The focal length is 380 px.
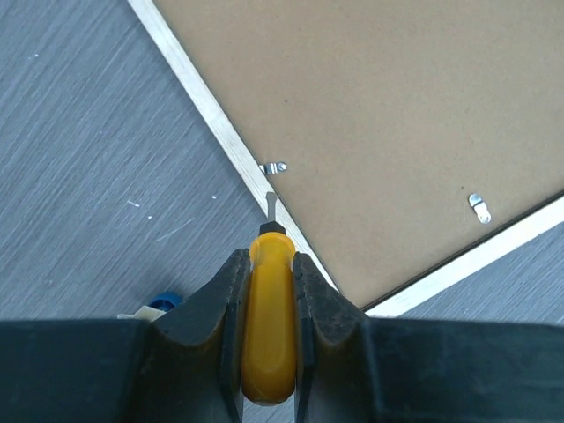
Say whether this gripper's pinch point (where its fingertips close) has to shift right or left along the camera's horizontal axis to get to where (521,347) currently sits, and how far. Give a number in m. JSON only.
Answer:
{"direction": "right", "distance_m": 0.026}

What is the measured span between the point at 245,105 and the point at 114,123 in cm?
11.0

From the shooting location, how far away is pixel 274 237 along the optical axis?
5.33 inches

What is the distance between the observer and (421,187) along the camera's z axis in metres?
0.28

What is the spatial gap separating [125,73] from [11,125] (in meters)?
0.11

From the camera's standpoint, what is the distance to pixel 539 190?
27.3 centimetres

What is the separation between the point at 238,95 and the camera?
28.5cm

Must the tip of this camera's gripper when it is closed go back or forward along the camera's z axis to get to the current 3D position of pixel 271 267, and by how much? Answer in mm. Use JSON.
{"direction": "back", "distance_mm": 31}

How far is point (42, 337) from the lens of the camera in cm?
3.3

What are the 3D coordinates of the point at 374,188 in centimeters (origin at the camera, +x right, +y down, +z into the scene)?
(6.7, -1.7, 28.1)

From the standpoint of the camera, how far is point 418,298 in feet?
0.91

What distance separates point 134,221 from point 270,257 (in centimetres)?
21.8

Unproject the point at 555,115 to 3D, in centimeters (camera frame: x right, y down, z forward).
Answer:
(19.3, -6.7, 26.9)

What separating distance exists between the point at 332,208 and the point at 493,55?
0.15 metres

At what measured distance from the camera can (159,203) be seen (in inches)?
12.00

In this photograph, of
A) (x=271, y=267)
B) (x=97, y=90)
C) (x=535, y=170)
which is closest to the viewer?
(x=271, y=267)

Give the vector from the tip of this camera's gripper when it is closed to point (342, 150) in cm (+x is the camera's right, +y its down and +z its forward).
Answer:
(4.9, -6.4, 13.2)

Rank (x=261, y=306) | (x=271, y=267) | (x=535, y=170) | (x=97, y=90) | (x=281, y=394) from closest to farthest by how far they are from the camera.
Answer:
1. (x=281, y=394)
2. (x=261, y=306)
3. (x=271, y=267)
4. (x=535, y=170)
5. (x=97, y=90)

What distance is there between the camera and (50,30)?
11.90 inches

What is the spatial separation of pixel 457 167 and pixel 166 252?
0.761ft

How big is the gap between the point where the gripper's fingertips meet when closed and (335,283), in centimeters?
15.3

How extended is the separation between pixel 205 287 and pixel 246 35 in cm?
23.6

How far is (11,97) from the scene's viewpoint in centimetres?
30.9

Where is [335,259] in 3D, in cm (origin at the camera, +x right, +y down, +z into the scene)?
(4.0, 3.6, 28.7)

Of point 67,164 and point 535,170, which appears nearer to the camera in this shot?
point 535,170

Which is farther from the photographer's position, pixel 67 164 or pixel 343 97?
pixel 67 164

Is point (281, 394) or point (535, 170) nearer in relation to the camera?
point (281, 394)
